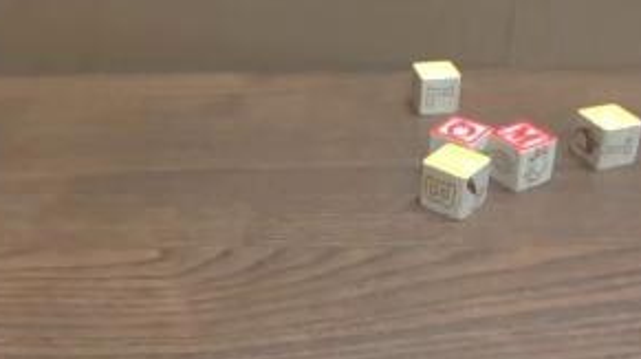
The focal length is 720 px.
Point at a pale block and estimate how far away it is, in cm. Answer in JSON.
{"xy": [518, 144], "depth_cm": 43.5}
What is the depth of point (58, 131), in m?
0.53
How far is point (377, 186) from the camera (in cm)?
45.7
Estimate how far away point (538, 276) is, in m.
0.38
